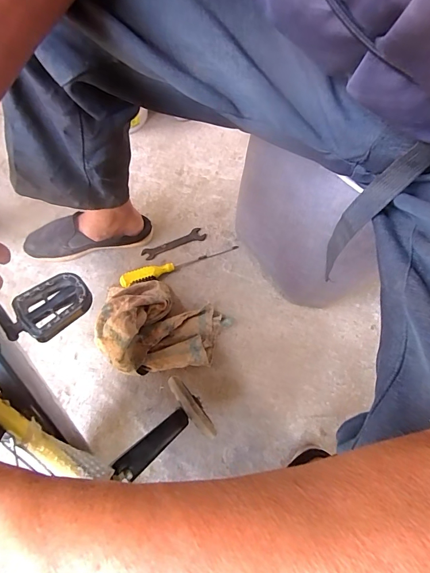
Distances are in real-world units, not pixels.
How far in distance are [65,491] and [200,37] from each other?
0.360 m

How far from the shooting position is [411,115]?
231 mm

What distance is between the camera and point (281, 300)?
687 mm

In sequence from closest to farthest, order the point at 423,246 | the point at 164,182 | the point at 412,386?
the point at 412,386, the point at 423,246, the point at 164,182

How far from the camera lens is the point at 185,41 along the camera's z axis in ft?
1.032

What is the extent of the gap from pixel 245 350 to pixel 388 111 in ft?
1.538

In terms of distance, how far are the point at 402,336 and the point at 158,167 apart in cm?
74.7

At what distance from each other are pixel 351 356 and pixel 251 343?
0.615 feet

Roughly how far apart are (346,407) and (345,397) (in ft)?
0.054

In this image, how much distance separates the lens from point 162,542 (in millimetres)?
87

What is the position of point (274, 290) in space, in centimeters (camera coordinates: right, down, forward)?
(12.0, 0.7, 69.3)

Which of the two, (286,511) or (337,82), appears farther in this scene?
(337,82)

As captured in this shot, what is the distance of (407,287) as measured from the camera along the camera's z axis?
0.228 metres

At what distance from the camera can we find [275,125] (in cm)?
35.5

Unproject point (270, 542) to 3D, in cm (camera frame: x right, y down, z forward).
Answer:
(1.3, 6.1, 8.3)

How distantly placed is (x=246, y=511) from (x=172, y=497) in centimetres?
2.2

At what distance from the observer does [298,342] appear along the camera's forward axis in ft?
2.124

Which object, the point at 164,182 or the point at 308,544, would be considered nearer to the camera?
the point at 308,544

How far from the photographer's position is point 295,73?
1.084 feet

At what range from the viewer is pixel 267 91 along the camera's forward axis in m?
0.329

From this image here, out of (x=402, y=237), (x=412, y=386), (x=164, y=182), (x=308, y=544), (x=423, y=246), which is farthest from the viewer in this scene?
(x=164, y=182)

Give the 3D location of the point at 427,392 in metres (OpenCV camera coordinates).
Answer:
(0.110, 0.055, 0.178)

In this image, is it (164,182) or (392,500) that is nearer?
(392,500)
